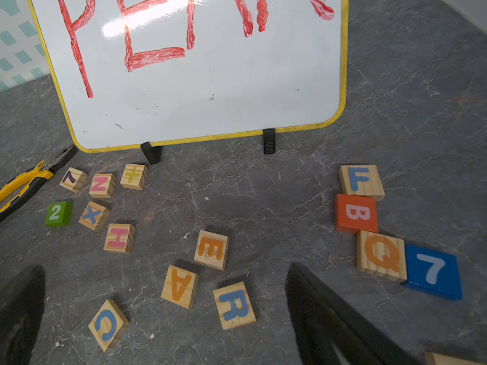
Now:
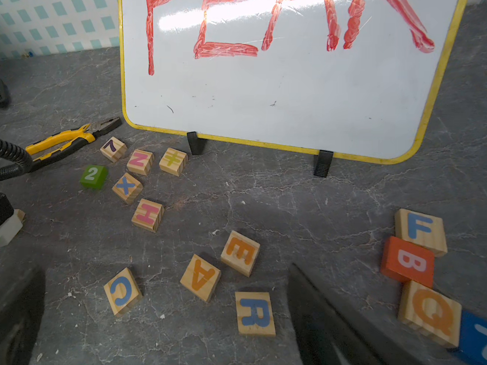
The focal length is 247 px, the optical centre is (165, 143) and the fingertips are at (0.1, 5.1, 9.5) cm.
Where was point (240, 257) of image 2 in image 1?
[212, 254]
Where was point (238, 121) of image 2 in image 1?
[185, 121]
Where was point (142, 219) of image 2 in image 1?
[113, 245]
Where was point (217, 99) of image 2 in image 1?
[160, 105]
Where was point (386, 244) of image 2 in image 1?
[335, 203]
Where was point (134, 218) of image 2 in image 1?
[105, 246]
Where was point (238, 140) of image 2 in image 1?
[190, 139]
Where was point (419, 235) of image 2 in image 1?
[360, 186]
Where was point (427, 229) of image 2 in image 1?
[365, 178]
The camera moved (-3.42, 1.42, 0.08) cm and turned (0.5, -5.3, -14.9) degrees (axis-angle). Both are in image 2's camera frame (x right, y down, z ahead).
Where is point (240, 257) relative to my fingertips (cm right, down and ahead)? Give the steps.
Match in image 1: (212, 254)
Lens distortion: small
Without the rotation = (212, 254) rotated by (-0.5, 5.3, 14.9) degrees = (205, 270)
Disparity in x = 205 − 240 = -35 px
Pixels from centre = 205 − 165 = 40 px
Depth = (focal length × move right − pixels from centre × move ahead) / disparity = (247 × (-3.42) − 40 × 0.08) / (-35) = (-844.74 − 3.2) / (-35) = -847.94 / (-35) = 24.2 cm
Right of the camera ≈ 7.4 cm
Down from the camera ≈ 10.4 cm
Offset = (right, down, depth) − fingertips = (7.4, 10.4, 24.2) − (0.1, 5.1, 9.5) = (7.3, 5.3, 14.7) cm
If I closed now, would that point be between the fingertips? no
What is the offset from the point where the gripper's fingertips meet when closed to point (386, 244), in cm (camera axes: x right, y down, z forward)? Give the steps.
Match in image 1: (335, 203)
Lens distortion: small
Without the rotation = (335, 203) rotated by (-0.5, 5.3, 14.9) degrees = (348, 257)
Disparity in x = 348 − 386 = -38 px
Pixels from centre = 348 − 165 = 183 px
Depth = (focal length × move right − pixels from centre × move ahead) / disparity = (247 × (-3.42) − 183 × 0.08) / (-38) = (-844.74 − 14.64) / (-38) = -859.38 / (-38) = 22.6 cm
Right of the camera ≈ 20.2 cm
Down from the camera ≈ 8.7 cm
Offset = (right, down, depth) − fingertips = (20.2, 8.7, 22.6) − (0.1, 5.1, 9.5) = (20.1, 3.6, 13.1) cm
If I closed now, would that point be between the fingertips? no
